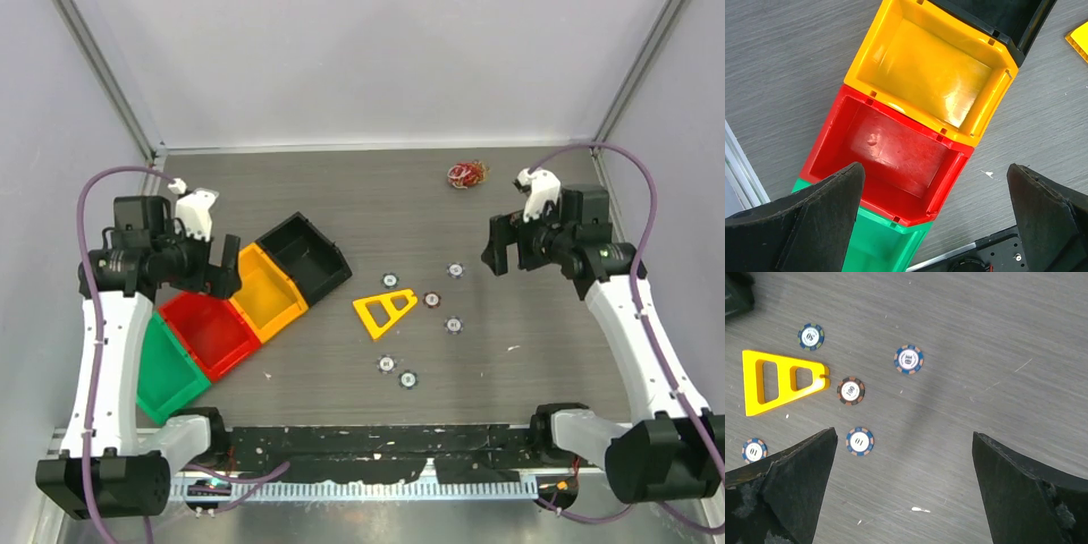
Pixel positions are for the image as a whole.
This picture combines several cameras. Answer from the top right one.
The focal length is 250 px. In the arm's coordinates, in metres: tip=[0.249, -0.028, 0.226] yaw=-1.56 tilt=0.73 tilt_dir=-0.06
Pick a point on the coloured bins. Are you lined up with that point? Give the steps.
Coloured bins: pixel (890, 147)
Spot straight below the gripper: (932, 136)
Error right in the picture ≈ -0.059 m
Error up in the picture ≈ -0.027 m
Picture right, in the arm's axes = (cos(yaw), sin(yaw)) = (cos(-1.56), sin(-1.56)) = (0.011, -1.000)
Picture up, in the arm's axes = (-sin(yaw), cos(yaw)) = (1.000, 0.011)
Move = error right × picture right + error up × picture up = -0.059 × (0.011, -1.000) + (-0.027) × (1.000, 0.011) = (-0.028, 0.059) m
Target = tip + move = (0.249, -0.028) + (-0.028, 0.059) = (0.221, 0.031) m
Distance to move = √((-0.028)² + 0.059²) = 0.065 m
Lined up (within 0.02 m)? 0.065 ≥ 0.02, so no
